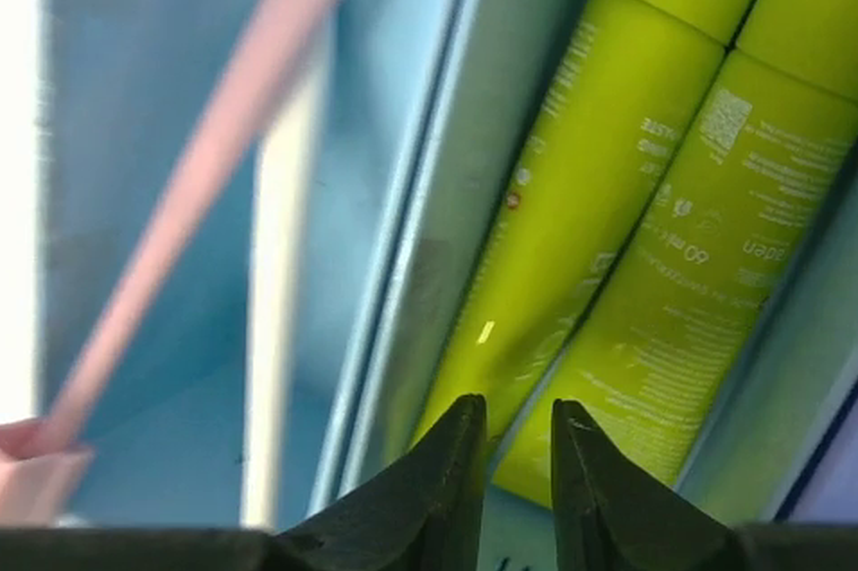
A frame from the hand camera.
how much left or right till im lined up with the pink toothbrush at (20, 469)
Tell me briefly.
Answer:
About 98 mm to the left, I think.
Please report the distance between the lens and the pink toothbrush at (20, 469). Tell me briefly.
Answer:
138 mm, roughly.
